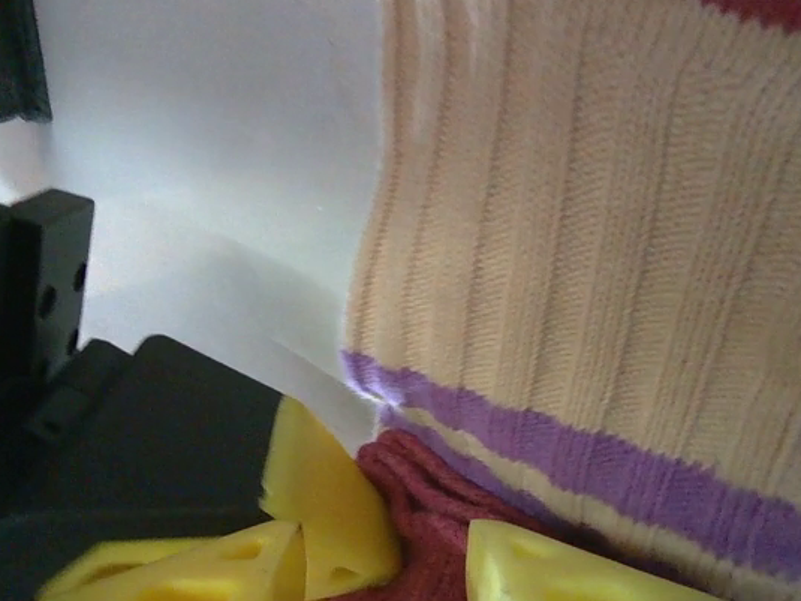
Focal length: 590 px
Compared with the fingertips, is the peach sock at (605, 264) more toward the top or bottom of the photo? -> Top.
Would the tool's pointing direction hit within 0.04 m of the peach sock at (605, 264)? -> No.
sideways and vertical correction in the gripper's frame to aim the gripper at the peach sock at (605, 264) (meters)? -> Right by 0.031 m / up by 0.044 m.
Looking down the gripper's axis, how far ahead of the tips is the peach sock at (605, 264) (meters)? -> 0.012 m.
